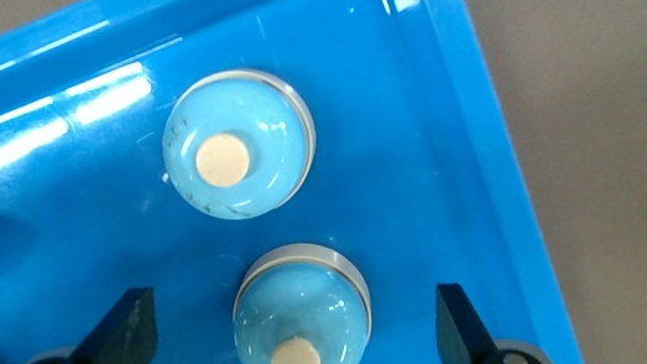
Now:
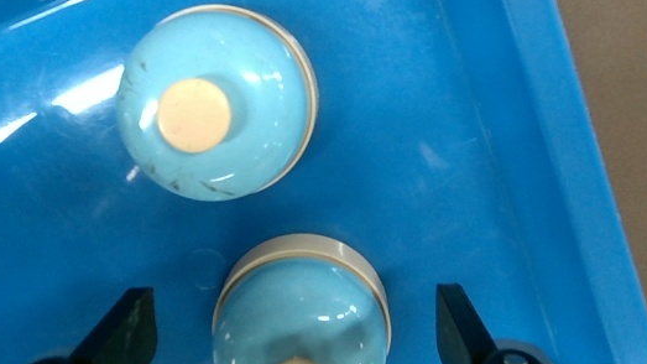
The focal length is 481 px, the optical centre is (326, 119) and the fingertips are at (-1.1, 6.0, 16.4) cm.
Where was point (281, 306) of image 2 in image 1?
[286, 299]
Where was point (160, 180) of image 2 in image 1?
[196, 204]
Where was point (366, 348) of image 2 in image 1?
[350, 333]
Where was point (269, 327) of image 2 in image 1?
[276, 314]
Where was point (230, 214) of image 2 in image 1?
[248, 227]
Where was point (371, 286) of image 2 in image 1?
[356, 285]
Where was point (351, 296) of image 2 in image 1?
[340, 293]
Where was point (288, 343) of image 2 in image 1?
[291, 326]
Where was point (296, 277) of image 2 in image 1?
[298, 277]
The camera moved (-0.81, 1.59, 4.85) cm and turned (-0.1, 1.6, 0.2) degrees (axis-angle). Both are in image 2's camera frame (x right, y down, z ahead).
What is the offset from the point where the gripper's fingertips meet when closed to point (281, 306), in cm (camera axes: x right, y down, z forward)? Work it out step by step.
Match in image 1: (286, 299)
Lens distortion: small
Corrected for the turn = (286, 299) rotated by (0.1, -1.6, -0.2) degrees = (273, 299)
Parallax in x = 273 − 281 = -8 px, too small to triangulate
Depth ≈ 15.1 cm
Right of the camera = (x − centre x) × depth ÷ focal length = (281 − 326) × 15.1 ÷ 481 = -1.4 cm
Down from the camera = (y − centre y) × depth ÷ focal length = (306 − 119) × 15.1 ÷ 481 = 5.9 cm
From the fingertips = (right, down, depth) − fingertips = (-1.4, 5.9, 15.1) − (-1.1, 6.0, 16.4) = (-0.3, -0.1, -1.3) cm
Would closing now pinch that exact spot? yes
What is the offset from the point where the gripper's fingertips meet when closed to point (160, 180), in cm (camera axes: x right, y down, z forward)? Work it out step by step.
Match in image 1: (196, 204)
Lens distortion: small
Corrected for the turn = (196, 204) rotated by (0.1, -1.6, -0.2) degrees = (182, 204)
Parallax in y = 204 − 180 = 24 px
Pixels from centre = 204 − 119 = 85 px
Depth = (focal length × move down − pixels from centre × move ahead) ÷ parallax = (481 × 1.59 − 85 × 4.85) ÷ 24 = (764.79 − 412.25) ÷ 24 = 352.54 ÷ 24 = 14.7 cm
Right of the camera = (x − centre x) × depth ÷ focal length = (160 − 326) × 14.7 ÷ 481 = -5.1 cm
Down from the camera = (y − centre y) × depth ÷ focal length = (180 − 119) × 14.7 ÷ 481 = 1.9 cm
From the fingertips = (right, down, depth) − fingertips = (-5.1, 1.9, 14.7) − (-1.1, 6.0, 16.4) = (-4.0, -4.1, -1.7) cm
Would closing now pinch that exact spot? no
